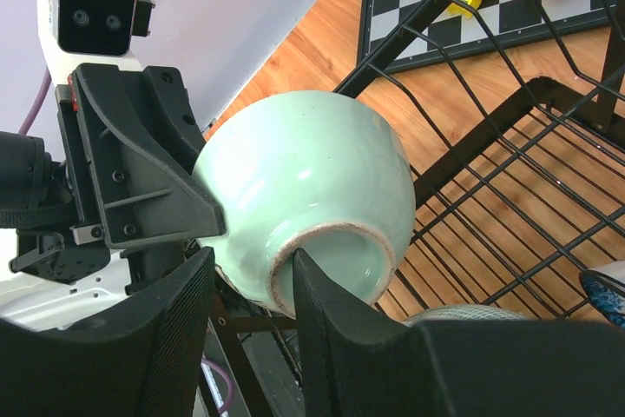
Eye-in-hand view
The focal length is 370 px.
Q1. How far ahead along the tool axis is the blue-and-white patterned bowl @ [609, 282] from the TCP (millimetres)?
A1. 38 mm.

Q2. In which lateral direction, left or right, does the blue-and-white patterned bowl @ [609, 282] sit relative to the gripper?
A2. Right.

